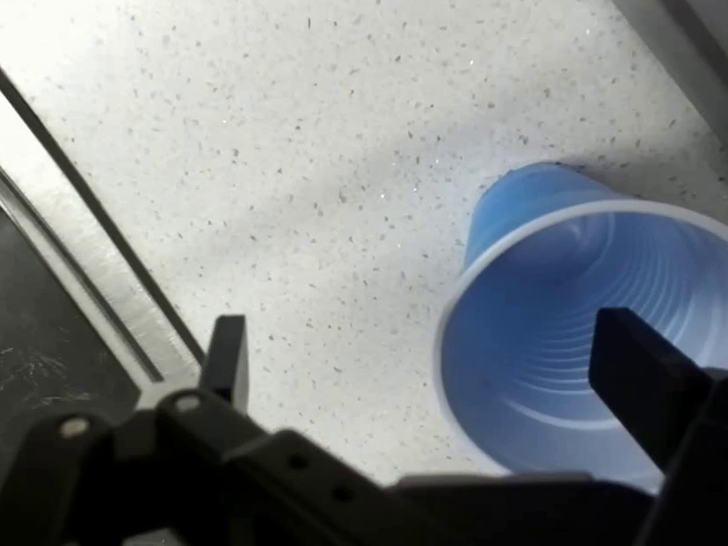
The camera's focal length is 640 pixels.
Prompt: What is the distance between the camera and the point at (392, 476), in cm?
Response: 33.8 centimetres

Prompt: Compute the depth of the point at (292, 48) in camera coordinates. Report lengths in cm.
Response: 26.3 centimetres

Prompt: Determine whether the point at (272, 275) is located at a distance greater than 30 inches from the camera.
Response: No

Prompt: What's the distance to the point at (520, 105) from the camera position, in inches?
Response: 10.4 inches

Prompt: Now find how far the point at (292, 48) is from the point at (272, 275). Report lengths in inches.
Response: 4.0 inches

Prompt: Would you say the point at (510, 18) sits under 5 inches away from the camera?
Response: No

